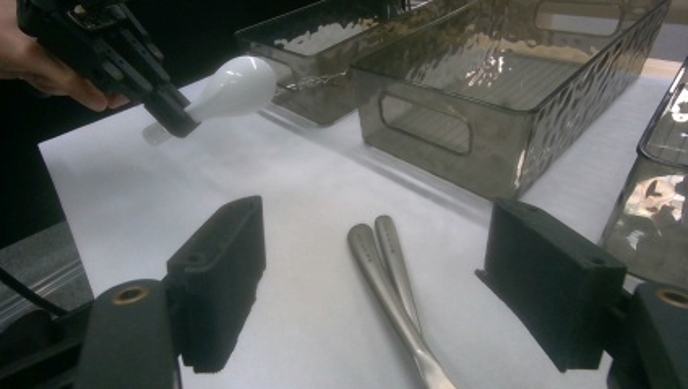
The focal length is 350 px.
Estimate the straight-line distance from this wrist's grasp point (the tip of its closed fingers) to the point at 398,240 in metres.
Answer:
0.132

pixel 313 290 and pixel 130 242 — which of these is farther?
pixel 130 242

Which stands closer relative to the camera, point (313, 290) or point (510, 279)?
point (510, 279)

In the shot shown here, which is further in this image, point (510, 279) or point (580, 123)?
point (580, 123)

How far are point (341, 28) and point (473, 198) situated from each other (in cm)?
35.9

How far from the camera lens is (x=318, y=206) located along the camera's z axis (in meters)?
0.280

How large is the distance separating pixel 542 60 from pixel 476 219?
277 millimetres

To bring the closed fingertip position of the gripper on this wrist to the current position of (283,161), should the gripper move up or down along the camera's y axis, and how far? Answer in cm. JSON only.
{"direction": "up", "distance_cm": 3.8}

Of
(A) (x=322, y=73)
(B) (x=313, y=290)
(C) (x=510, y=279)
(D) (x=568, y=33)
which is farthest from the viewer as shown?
(D) (x=568, y=33)

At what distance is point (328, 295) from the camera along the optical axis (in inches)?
8.54

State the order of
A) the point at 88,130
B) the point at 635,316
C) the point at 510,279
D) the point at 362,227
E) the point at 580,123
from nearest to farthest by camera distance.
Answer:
the point at 635,316, the point at 510,279, the point at 362,227, the point at 580,123, the point at 88,130

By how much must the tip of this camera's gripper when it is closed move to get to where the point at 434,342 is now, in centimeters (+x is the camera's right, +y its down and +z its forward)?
(3.9, 7.2, 7.4)

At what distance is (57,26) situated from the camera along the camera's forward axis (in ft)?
0.775

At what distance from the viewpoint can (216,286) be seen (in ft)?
0.215

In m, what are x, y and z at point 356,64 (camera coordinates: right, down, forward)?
(0.011, -0.109, 0.294)

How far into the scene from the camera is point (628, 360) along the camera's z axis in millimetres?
64

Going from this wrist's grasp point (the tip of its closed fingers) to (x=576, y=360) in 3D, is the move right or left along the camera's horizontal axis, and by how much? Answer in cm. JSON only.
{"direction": "right", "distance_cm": 4.0}

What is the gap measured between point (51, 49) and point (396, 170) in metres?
0.267

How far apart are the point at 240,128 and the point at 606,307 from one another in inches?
14.95

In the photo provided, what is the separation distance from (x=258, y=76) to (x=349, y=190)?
116mm

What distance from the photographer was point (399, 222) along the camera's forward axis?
25.5 cm

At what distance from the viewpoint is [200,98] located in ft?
0.947

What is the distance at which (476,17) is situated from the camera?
0.381 metres

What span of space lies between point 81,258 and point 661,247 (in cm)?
37.8

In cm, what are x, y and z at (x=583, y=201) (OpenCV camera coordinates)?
(16.7, 0.5, 24.4)

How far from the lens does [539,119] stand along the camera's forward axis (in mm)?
209

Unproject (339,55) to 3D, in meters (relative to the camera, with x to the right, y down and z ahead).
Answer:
(-0.003, -0.134, 0.339)
